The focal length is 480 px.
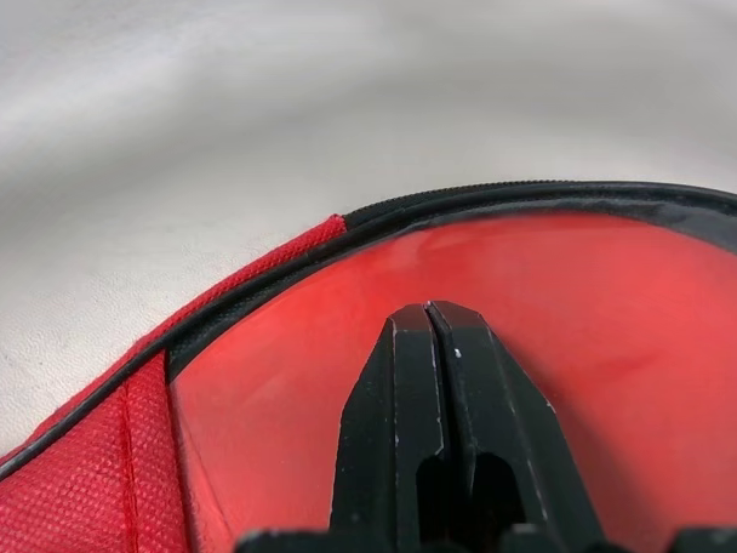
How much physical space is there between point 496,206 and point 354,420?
0.267 ft

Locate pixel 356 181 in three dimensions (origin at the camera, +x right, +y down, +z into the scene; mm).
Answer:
(-3, -27, 138)

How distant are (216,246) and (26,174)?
0.222 ft

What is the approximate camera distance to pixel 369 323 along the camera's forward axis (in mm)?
108

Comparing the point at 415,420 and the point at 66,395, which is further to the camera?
the point at 66,395

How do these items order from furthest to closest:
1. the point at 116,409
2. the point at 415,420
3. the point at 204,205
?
the point at 204,205 → the point at 116,409 → the point at 415,420

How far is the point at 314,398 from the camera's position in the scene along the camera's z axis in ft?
0.324

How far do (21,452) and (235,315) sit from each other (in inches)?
2.03

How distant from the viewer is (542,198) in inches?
5.03

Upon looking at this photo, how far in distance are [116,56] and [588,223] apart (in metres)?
0.168

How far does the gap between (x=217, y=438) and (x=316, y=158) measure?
84 mm

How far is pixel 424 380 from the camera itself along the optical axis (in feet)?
0.230

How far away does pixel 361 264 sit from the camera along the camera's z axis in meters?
0.117

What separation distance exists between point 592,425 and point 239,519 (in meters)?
0.069

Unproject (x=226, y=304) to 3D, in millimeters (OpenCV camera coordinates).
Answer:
(-33, 7, 109)

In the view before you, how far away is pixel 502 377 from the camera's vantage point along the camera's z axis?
7.0 cm

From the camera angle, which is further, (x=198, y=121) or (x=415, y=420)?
(x=198, y=121)

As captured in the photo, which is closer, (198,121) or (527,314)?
(527,314)

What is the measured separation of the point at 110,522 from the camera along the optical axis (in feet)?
0.277

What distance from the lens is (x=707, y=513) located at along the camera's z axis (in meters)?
0.085

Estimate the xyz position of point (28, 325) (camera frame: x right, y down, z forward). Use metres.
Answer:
(-0.086, 0.012, 0.120)

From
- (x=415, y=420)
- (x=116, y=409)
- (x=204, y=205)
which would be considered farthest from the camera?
(x=204, y=205)

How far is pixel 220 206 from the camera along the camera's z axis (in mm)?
136
